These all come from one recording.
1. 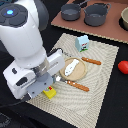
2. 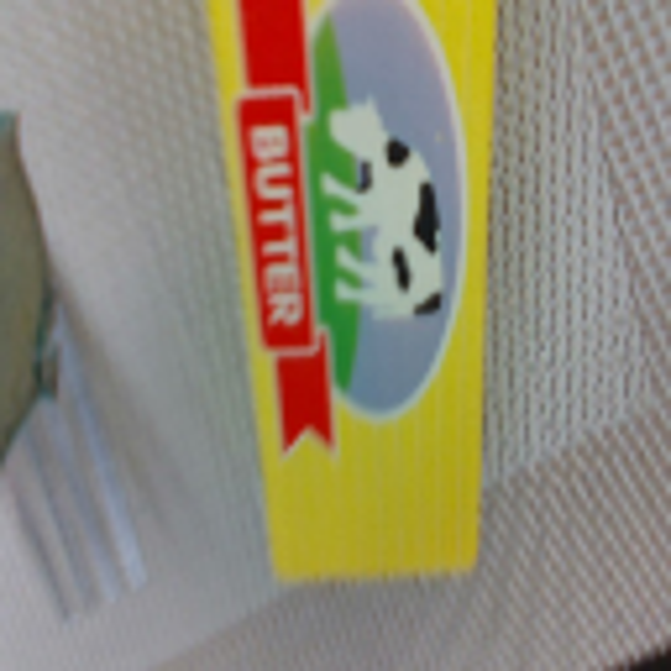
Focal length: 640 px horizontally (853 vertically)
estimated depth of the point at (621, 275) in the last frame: 3.8 inches.
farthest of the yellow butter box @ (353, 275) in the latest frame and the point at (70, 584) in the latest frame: The point at (70, 584) in the latest frame.
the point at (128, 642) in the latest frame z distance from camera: 4.6 inches.
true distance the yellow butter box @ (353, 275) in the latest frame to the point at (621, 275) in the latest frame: 1.7 inches.
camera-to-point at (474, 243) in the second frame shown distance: 3.0 inches.
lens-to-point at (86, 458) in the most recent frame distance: 4.2 inches.
